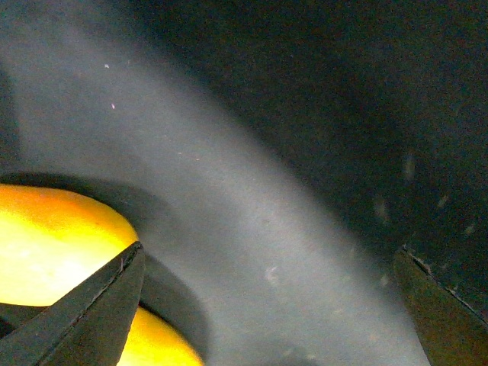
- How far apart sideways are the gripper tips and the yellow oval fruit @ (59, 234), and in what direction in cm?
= left: 9.0
